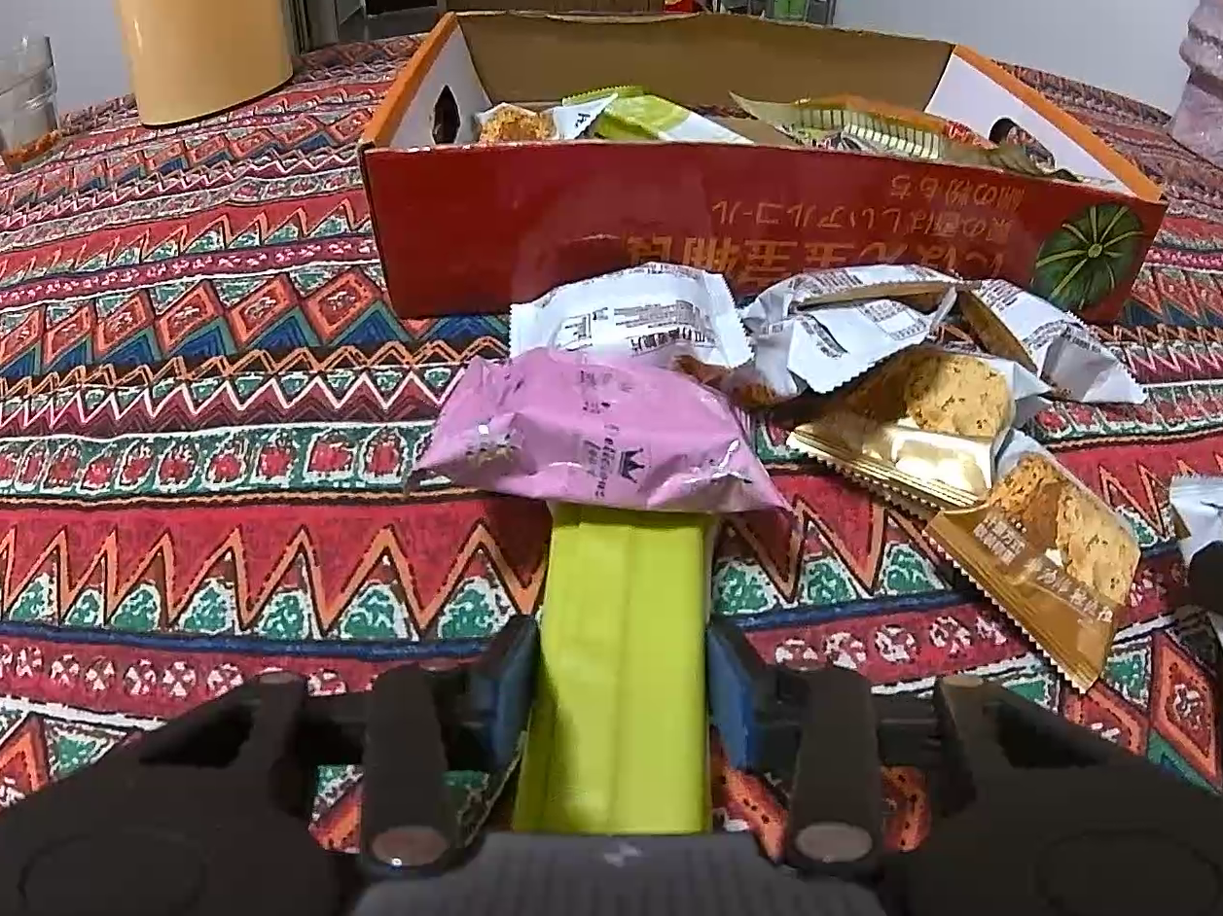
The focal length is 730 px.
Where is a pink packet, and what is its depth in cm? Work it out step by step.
Position in the image: (602, 443)
Endpoints: (439, 414), (750, 444)
Span in pixels = √((750 − 439)² + (444 − 414)²) = 312 px
True span ≈ 7.4 cm
Depth = focal length × true span / span in pixels = 730 × 7.4 / 312 = 17.3 cm
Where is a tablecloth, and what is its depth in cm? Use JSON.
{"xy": [150, 429], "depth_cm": 21.7}
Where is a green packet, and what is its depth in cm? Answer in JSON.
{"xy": [622, 643], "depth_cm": 14.9}
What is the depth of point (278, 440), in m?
0.215
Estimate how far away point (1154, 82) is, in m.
0.729
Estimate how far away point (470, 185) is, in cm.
22.2
